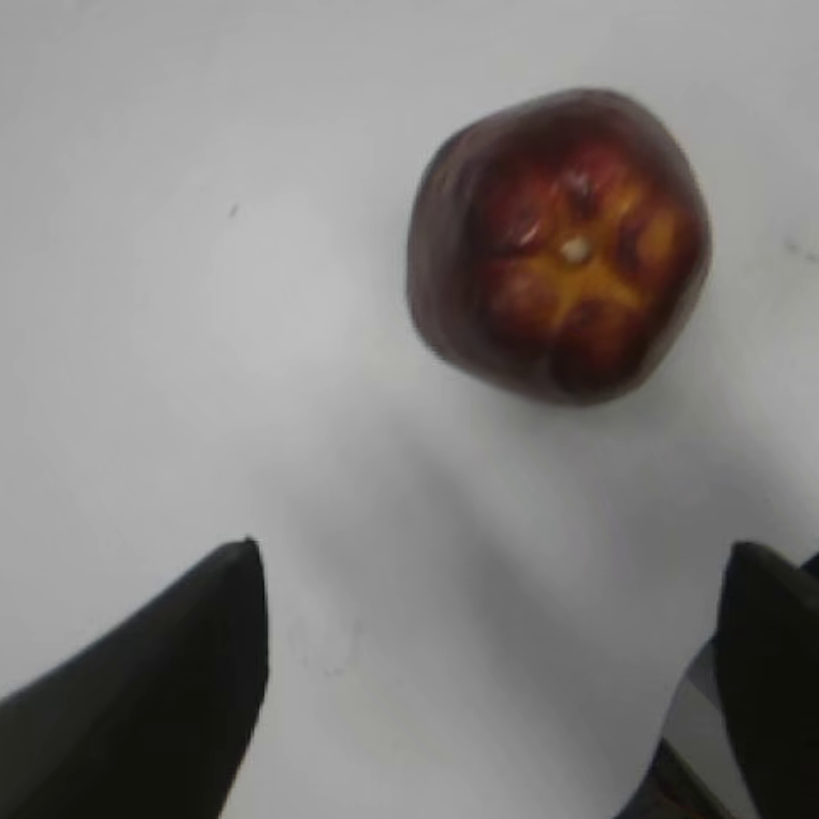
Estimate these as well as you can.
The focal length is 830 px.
sideways and up-down gripper shift to the apple (m; use signs: + is right and up): +0.013, +0.044
remaining stroke from the gripper tips to the apple (m): 0.058
